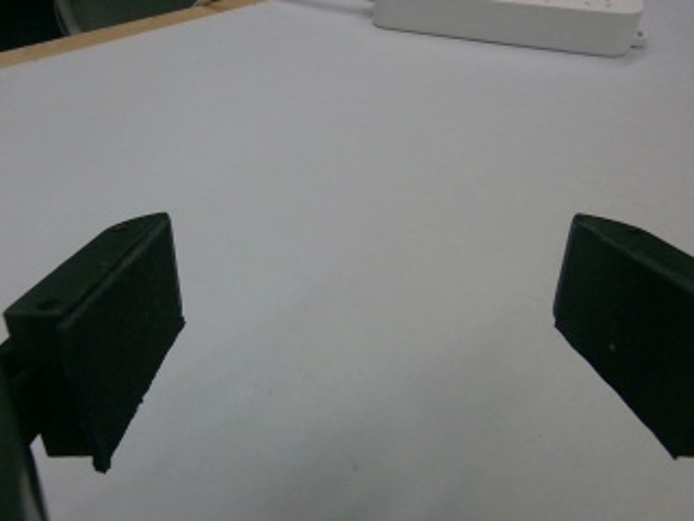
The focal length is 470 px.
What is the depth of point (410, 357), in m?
0.17
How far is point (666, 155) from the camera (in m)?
0.26
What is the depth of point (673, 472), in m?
0.14
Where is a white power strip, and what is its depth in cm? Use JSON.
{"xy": [577, 27], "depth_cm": 34.8}
